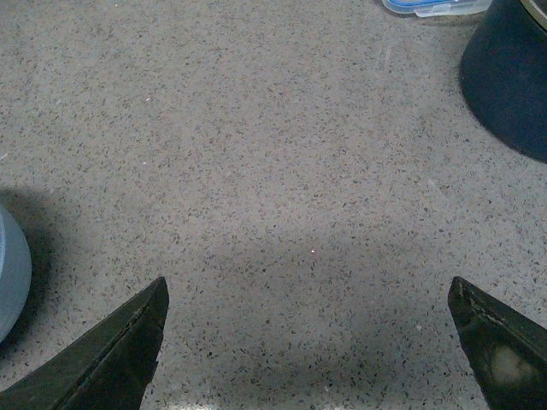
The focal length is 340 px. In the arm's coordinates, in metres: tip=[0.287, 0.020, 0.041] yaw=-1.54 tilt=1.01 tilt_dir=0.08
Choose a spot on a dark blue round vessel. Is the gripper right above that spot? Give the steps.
Dark blue round vessel: at (512, 77)
Going straight down, the gripper lands at: (300, 337)
Error right in the picture ≈ 0.145 m
Error up in the picture ≈ 0.157 m
Picture right, in the arm's axes = (cos(yaw), sin(yaw)) = (cos(-1.54), sin(-1.54)) = (0.031, -1.000)
Picture up, in the arm's axes = (-sin(yaw), cos(yaw)) = (1.000, 0.031)
Move = error right × picture right + error up × picture up = 0.145 × (0.031, -1.000) + 0.157 × (1.000, 0.031) = (0.161, -0.140) m
Target = tip + move = (0.287, 0.020) + (0.161, -0.140) = (0.448, -0.120) m
Distance to move = √(0.161² + (-0.140)²) = 0.213 m
Lined up (within 0.02 m)? 0.213 ≥ 0.02, so no
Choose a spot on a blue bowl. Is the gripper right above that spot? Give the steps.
Blue bowl: at (10, 273)
Going straight down, the gripper lands at: (300, 337)
Error right in the picture ≈ -0.152 m
Error up in the picture ≈ 0.025 m
Picture right, in the arm's axes = (cos(yaw), sin(yaw)) = (cos(-1.54), sin(-1.54)) = (0.031, -1.000)
Picture up, in the arm's axes = (-sin(yaw), cos(yaw)) = (1.000, 0.031)
Move = error right × picture right + error up × picture up = -0.152 × (0.031, -1.000) + 0.025 × (1.000, 0.031) = (0.020, 0.153) m
Target = tip + move = (0.287, 0.020) + (0.020, 0.153) = (0.307, 0.173) m
Distance to move = √(0.020² + 0.153²) = 0.154 m
Lined up (within 0.02 m)? 0.154 ≥ 0.02, so no
